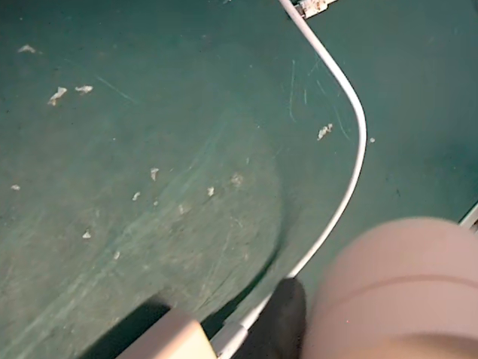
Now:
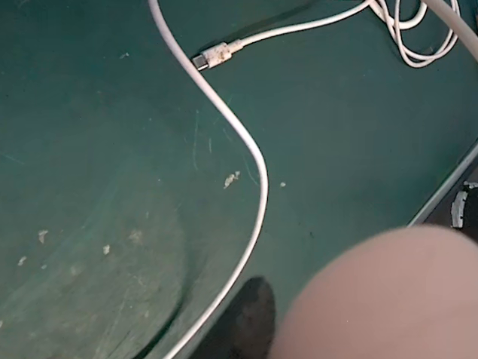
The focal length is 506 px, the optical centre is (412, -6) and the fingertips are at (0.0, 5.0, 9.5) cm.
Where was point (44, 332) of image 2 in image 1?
[155, 266]
